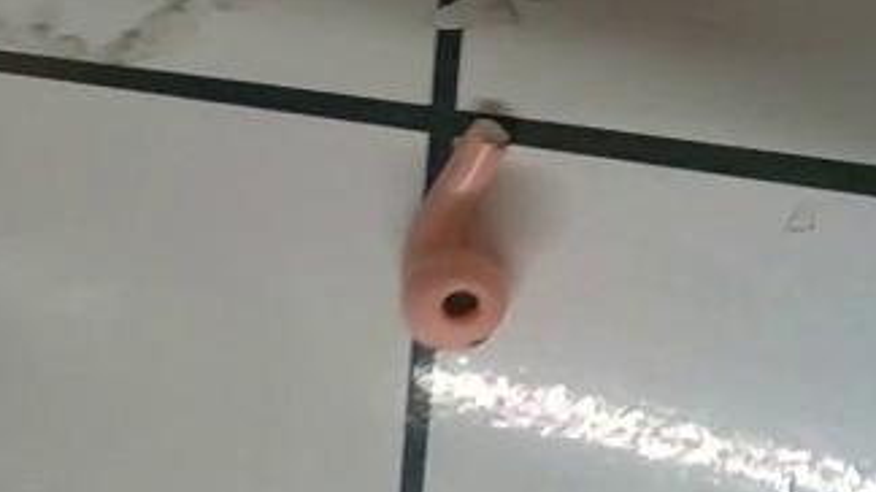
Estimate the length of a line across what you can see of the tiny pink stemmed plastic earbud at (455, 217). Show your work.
Physical size ≈ 2.9 cm
Opposite edges: (455, 144), (455, 350)
Size in the image = 350 - 144 = 206 px
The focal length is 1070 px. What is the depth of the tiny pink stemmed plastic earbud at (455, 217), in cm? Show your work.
Distance from the camera = focal length × physical size / size in the image = 1070 × 2.9 / 206 = 15.1 cm
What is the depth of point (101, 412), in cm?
19.6
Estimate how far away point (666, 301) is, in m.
0.14
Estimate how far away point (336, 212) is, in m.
0.16
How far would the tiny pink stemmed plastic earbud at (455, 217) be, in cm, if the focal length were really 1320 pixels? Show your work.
Distance from the camera = focal length × physical size / size in the image = 1320 × 2.9 / 206 = 18.6 cm
